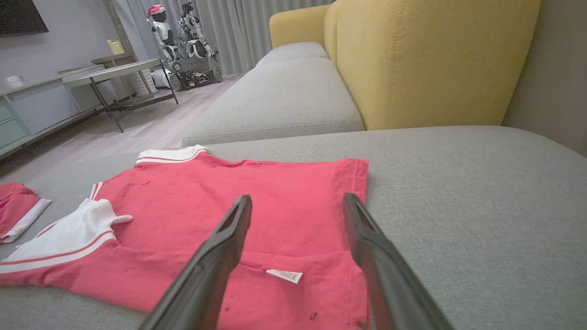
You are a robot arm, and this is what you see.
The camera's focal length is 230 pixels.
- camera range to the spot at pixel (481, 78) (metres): 0.465
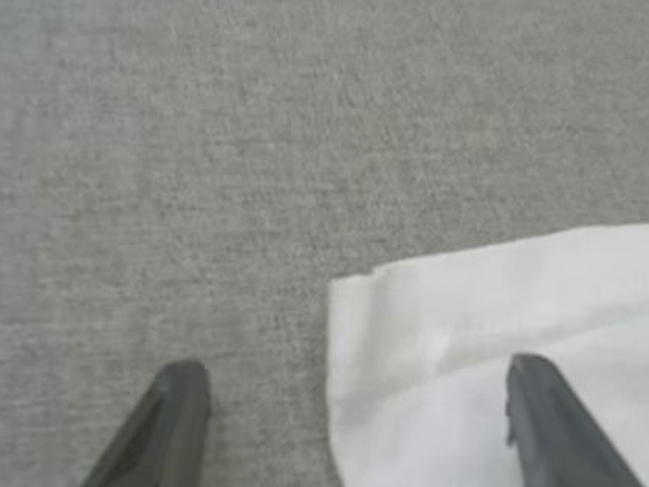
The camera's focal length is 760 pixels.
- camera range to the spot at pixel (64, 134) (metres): 0.130
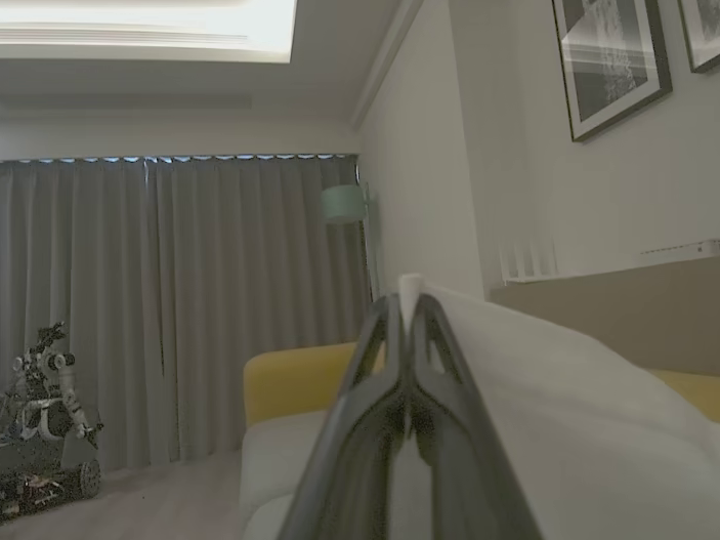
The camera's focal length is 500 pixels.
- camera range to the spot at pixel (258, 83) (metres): 3.319
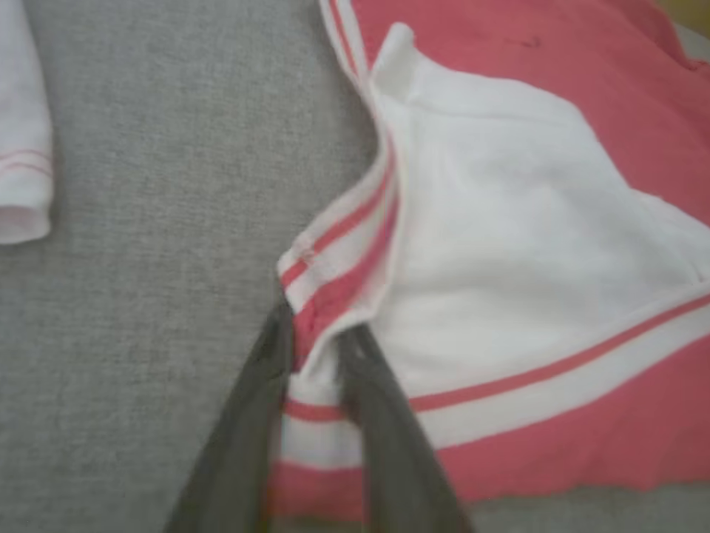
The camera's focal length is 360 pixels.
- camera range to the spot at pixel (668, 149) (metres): 0.186
